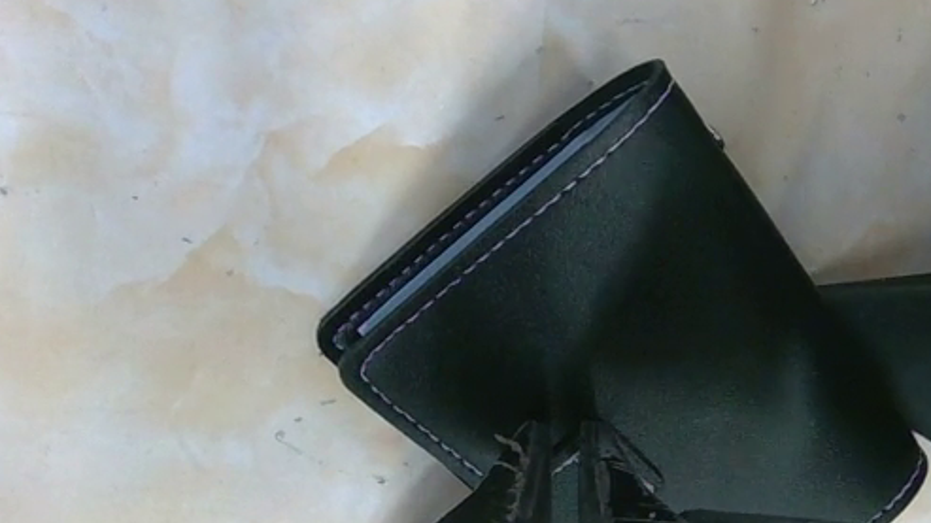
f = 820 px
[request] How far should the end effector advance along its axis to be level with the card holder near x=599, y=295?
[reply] Roughly 0.018 metres.
